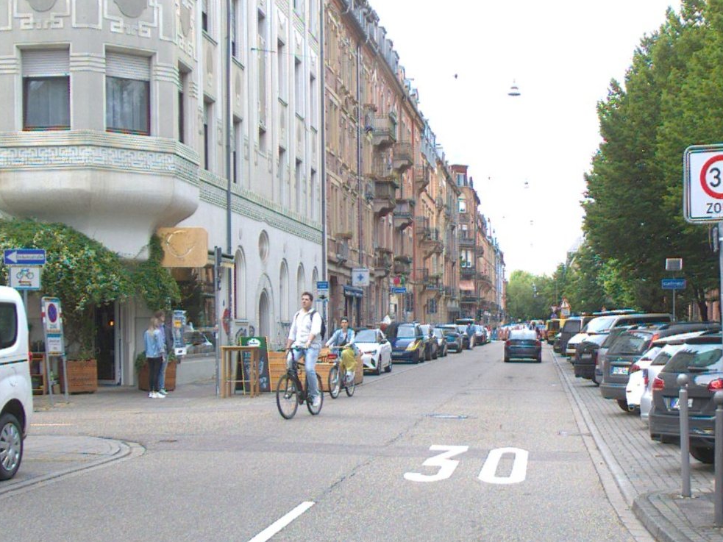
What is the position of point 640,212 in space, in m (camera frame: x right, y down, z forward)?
(10.47, -2.11, 44.15)

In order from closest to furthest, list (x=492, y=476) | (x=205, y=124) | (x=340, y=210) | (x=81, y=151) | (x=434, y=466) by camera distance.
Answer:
(x=492, y=476), (x=434, y=466), (x=81, y=151), (x=205, y=124), (x=340, y=210)

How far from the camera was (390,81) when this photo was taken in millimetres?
72132

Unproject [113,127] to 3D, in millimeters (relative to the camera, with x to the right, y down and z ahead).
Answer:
(-5512, -3036, 27034)

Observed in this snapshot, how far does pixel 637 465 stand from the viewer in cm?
1333

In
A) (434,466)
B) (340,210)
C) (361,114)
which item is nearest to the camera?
(434,466)

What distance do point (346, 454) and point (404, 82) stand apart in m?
67.2

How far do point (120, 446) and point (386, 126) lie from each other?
166 ft

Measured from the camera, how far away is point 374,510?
1010cm

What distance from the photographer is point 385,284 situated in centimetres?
6968

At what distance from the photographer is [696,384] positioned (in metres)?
12.3

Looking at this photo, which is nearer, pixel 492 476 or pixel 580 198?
pixel 492 476

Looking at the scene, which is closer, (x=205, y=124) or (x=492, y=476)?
(x=492, y=476)

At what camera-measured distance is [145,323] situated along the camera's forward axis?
27976mm

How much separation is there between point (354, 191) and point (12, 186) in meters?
32.9

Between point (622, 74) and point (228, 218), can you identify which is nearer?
point (228, 218)

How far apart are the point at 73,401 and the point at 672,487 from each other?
54.5 feet

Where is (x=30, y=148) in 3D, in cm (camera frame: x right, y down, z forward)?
(-711, -250, 2619)

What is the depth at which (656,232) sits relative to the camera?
50.8 m

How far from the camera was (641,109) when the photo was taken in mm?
42657

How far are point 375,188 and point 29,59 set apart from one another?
39015 mm

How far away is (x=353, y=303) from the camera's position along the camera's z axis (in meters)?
57.9

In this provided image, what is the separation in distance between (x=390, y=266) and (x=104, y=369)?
37237 mm
